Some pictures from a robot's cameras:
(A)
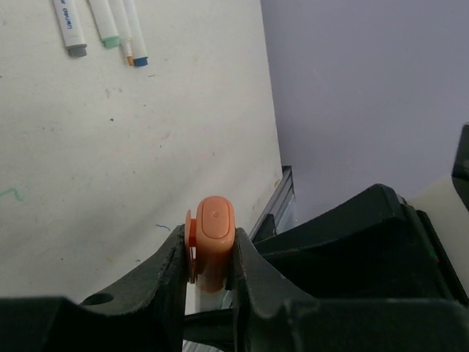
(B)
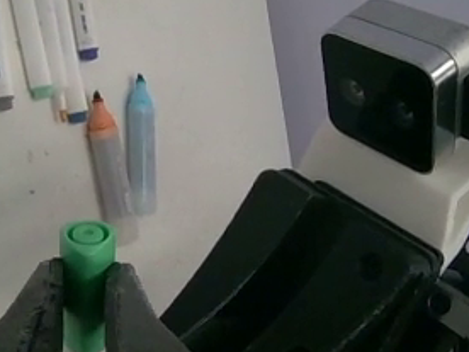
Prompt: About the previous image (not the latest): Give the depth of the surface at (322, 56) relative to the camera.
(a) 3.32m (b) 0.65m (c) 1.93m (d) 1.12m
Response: b

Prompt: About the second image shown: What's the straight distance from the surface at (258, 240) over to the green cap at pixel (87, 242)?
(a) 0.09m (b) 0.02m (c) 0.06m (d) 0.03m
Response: a

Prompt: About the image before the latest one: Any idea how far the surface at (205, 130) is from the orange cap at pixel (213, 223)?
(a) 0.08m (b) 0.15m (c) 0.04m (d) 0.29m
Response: d

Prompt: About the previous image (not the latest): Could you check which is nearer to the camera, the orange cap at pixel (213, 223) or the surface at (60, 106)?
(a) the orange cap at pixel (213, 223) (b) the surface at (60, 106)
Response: a

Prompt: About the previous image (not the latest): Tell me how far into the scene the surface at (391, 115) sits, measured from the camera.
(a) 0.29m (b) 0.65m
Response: b

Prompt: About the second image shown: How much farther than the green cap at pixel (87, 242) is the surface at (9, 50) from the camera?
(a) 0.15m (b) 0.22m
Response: b

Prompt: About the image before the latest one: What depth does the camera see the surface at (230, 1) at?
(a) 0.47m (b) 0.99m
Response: a

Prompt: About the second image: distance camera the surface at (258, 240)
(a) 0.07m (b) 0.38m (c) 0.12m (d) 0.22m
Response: d

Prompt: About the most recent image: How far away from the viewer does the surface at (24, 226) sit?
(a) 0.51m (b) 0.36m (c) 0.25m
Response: b

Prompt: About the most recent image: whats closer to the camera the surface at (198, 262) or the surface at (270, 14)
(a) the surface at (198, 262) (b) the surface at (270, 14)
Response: a

